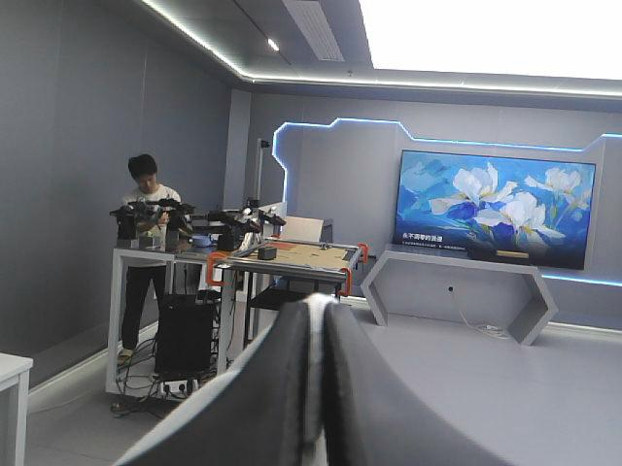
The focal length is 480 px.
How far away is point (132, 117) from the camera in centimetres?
326.1

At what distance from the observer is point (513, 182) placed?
4001mm

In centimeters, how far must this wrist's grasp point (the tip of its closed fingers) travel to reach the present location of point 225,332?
275.8

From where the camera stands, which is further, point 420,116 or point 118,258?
point 420,116

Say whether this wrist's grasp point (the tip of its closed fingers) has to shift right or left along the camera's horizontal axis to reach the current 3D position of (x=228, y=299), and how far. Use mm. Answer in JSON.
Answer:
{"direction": "left", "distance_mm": 460}

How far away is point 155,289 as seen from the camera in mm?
3215

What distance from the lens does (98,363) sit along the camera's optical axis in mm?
3373

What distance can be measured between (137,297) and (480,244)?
2.750 meters

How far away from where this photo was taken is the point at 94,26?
9.186ft

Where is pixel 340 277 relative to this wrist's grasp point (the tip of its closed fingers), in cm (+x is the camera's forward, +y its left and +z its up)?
(247.9, -16.4, -33.1)

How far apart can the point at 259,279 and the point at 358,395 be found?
2978 mm

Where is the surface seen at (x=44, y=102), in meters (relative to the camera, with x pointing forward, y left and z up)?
(2.495, 1.369, 0.557)

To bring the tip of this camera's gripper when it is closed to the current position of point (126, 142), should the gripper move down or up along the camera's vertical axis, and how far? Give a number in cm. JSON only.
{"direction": "up", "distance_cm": 49.0}

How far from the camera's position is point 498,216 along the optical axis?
403.9 cm

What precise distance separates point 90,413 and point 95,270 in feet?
2.826

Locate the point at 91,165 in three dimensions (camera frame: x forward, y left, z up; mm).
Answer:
(2923, 1319, 272)

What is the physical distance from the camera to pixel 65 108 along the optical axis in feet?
8.712

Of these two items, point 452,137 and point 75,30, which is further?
point 452,137

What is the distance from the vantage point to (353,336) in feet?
0.324

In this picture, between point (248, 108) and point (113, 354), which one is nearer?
point (113, 354)

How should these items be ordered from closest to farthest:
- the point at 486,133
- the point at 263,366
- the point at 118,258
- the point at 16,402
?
the point at 263,366 → the point at 16,402 → the point at 118,258 → the point at 486,133

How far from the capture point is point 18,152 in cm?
238.4

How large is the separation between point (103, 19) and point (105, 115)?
55.3cm

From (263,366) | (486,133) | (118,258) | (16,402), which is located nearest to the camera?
(263,366)

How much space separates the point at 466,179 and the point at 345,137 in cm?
114.3

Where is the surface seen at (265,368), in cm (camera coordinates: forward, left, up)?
(8.6, 0.8, -2.8)

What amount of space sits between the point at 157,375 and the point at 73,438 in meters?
0.519
